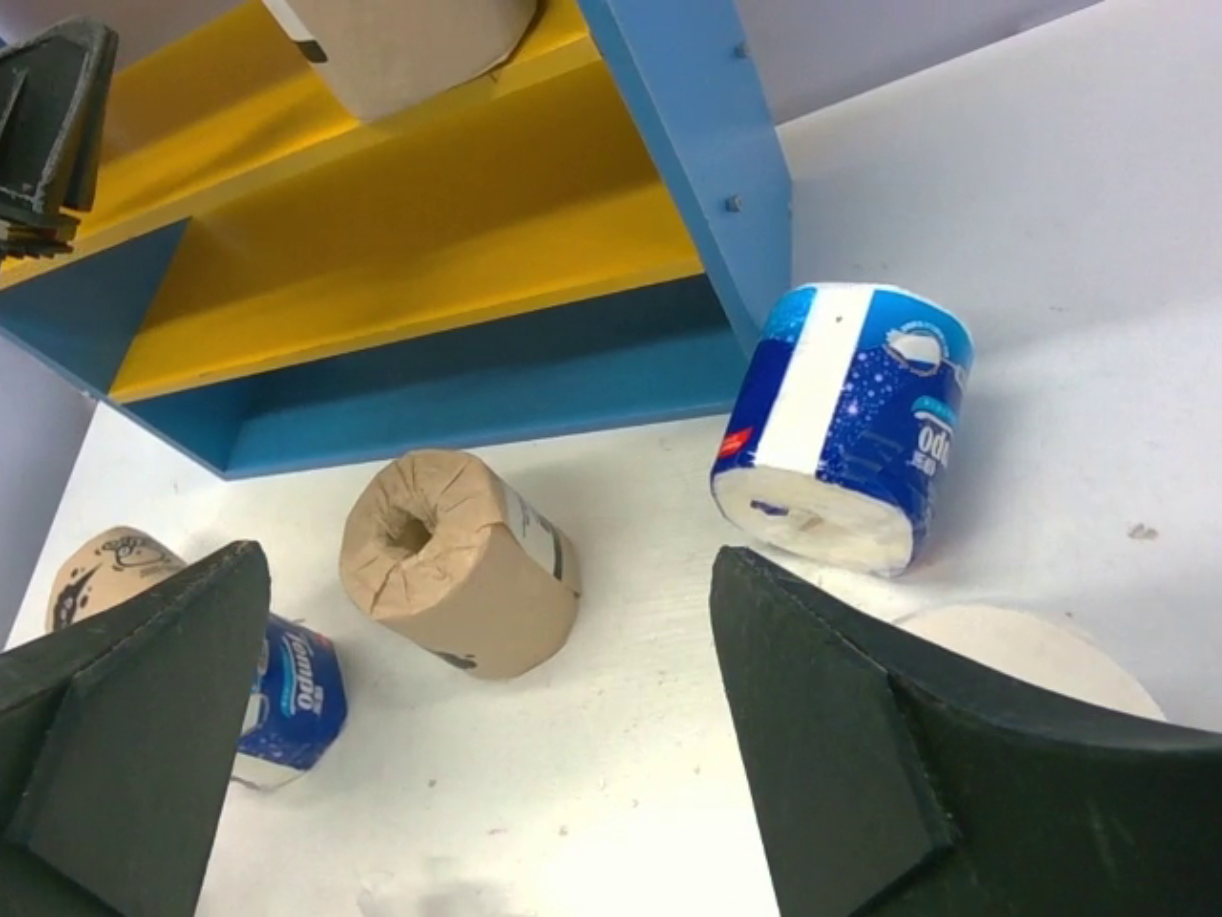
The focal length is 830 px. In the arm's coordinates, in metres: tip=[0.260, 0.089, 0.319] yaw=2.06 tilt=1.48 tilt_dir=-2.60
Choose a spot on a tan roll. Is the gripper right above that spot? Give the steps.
Tan roll: pixel (457, 554)
Going straight down, the gripper lands at: (839, 834)
Gap right in the picture: about -0.145 m
Gap up in the picture: about 0.133 m
Picture right, in the arm's axes = (cos(yaw), sin(yaw)) = (cos(2.06), sin(2.06)) = (-0.470, 0.883)
Picture up, in the arm's axes = (-sin(yaw), cos(yaw)) = (-0.883, -0.470)
Move = gap right * picture right + gap up * picture up = -0.145 * (-0.470, 0.883) + 0.133 * (-0.883, -0.470) = (-0.049, -0.191) m
New position = tip + move = (0.260, 0.089) + (-0.049, -0.191) = (0.211, -0.102) m
Length of the move = sqrt((-0.049)^2 + (-0.191)^2) = 0.197 m
Lined up (within 0.02 m)? 0.197 >= 0.02, so no
